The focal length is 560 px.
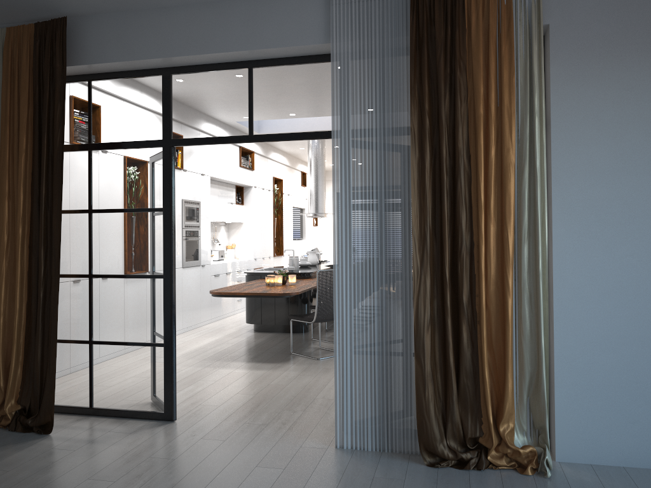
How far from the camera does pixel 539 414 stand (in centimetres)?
337

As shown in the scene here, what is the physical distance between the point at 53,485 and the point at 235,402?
5.73 feet

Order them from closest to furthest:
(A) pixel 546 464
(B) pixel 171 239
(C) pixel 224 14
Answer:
(A) pixel 546 464, (C) pixel 224 14, (B) pixel 171 239

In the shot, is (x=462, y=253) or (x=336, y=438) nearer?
(x=462, y=253)

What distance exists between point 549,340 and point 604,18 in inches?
79.8

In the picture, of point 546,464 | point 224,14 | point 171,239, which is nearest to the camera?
point 546,464

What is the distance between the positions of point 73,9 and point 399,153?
2621mm

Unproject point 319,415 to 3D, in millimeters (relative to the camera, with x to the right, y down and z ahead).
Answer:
(-47, 1452, 4382)

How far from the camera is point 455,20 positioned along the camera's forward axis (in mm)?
3526

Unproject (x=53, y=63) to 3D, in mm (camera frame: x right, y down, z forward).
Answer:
(-2031, -1234, 4202)

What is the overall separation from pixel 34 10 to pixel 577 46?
378cm

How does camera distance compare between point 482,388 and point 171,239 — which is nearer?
point 482,388

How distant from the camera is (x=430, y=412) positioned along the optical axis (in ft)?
11.2

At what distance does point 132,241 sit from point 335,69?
2043 millimetres

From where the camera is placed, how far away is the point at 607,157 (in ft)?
11.2

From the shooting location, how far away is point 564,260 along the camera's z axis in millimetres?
3463

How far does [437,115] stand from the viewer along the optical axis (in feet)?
11.6

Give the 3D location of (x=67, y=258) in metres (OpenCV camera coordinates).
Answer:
(-2.07, 0.23, 4.51)

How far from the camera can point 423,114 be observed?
3515mm

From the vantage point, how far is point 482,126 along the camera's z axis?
3468 millimetres

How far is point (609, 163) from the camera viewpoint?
3.41 meters

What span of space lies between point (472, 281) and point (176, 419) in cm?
246

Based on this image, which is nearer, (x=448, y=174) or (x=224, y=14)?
(x=448, y=174)
